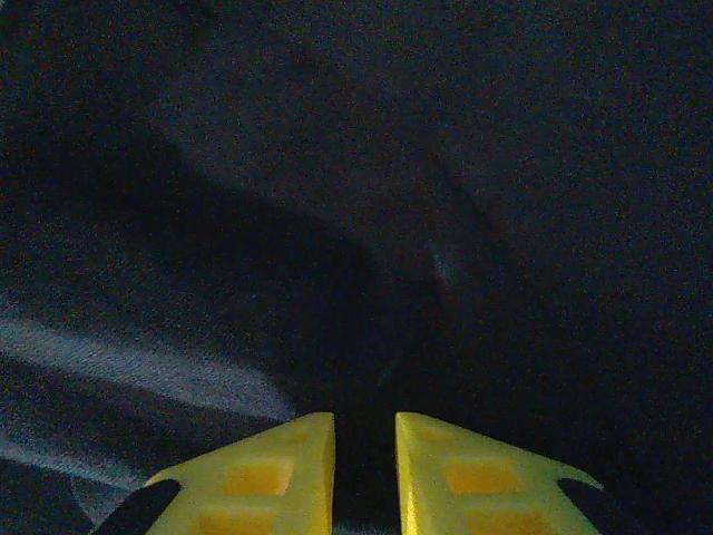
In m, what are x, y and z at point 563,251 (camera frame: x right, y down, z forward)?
(0.047, -0.005, 0.099)

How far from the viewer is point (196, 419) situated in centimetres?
11.8

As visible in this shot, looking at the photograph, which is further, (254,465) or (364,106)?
(364,106)

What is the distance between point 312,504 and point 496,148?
0.085 m

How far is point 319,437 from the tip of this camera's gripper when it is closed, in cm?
1.8

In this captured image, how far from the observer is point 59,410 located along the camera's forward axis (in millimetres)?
126

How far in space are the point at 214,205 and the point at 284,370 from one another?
53 mm

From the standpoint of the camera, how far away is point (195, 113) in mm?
132

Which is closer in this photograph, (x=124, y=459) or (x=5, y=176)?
(x=124, y=459)

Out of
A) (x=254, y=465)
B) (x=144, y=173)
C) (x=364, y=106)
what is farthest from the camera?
(x=144, y=173)

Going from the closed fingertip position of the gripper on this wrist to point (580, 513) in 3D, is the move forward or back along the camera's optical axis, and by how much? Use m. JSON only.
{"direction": "back", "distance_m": 0.038}

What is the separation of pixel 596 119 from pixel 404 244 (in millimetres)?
51

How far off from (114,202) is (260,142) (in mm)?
53

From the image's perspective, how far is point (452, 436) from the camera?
7.7 centimetres

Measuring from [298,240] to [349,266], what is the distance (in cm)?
1.7

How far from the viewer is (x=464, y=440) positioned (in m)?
0.075

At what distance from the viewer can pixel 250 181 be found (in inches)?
4.91

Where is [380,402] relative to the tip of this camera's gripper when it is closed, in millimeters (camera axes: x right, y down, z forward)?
(4, -3, 14)

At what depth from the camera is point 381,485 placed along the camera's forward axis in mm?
103

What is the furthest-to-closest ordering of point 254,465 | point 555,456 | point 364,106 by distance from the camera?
point 364,106, point 555,456, point 254,465

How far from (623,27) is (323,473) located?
4.39 inches

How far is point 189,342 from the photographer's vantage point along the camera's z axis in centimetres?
12.2

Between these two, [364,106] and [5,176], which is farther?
[5,176]

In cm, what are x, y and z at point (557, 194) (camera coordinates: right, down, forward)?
(4.5, -1.8, 9.9)

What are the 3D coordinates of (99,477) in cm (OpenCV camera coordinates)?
(-7.3, 5.8, 12.1)

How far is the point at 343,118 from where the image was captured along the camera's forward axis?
0.118 metres

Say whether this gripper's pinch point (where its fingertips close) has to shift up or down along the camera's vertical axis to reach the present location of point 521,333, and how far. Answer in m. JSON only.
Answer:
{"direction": "up", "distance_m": 0.020}
